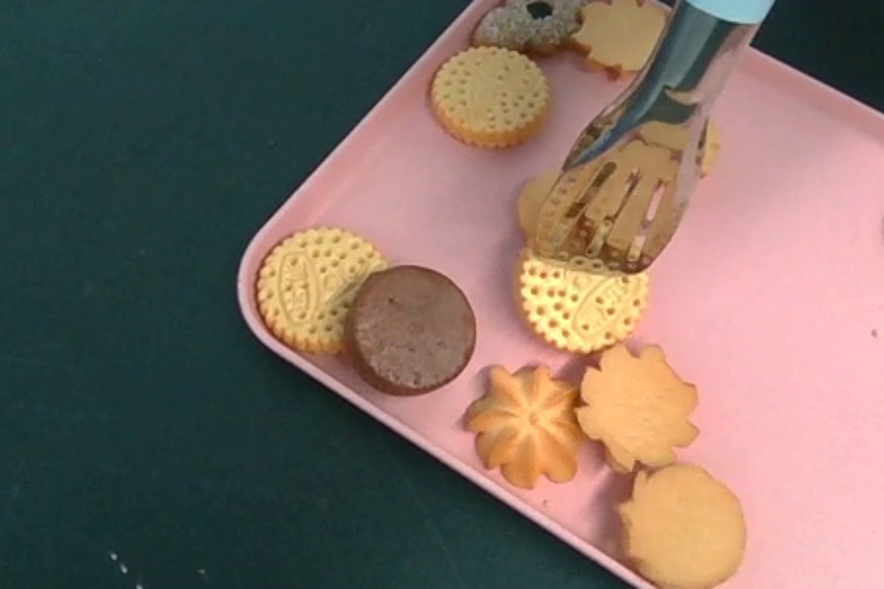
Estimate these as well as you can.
[request] How wide is the orange cookie seen at x=488, y=90, so I know how far to open the claw? Roughly is fine. Say it as you would aloud.
[reply] Five centimetres.
[request] Ranking the orange cookie seen at x=488, y=90 and the dark brown cookie seen at x=408, y=340 by distance from the camera, which comes out farther?
[reply] The orange cookie.
[request] Does the dark brown cookie seen at x=408, y=340 measure wider than 8 centimetres across? Return a boolean.
[reply] False
